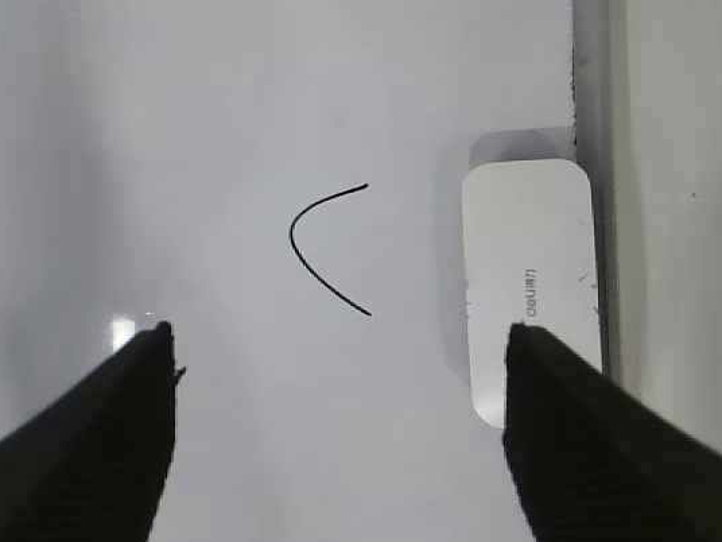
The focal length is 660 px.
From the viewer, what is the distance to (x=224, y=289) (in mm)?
398

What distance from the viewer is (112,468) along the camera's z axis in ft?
0.298

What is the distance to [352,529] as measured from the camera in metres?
0.383

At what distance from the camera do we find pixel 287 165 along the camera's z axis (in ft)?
1.274

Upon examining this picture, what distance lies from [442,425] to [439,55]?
20.6 centimetres

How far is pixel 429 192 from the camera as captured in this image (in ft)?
1.218

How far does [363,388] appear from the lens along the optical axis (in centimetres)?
38.1

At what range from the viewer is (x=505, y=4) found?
1.184ft

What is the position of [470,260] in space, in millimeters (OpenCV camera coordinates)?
(57, -5, 347)

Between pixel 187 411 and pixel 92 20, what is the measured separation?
0.254 meters

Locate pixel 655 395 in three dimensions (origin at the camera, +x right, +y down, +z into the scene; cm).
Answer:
(15.1, 6.4, 35.2)

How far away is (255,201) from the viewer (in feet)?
1.289

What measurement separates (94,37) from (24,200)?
11.5 centimetres

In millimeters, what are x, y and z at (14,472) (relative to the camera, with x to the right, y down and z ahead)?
(-39, 22, 75)

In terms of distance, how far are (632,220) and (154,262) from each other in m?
0.277

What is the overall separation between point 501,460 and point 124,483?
0.300 meters

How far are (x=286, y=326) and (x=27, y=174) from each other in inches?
7.90

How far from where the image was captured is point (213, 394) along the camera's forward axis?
40.0 cm
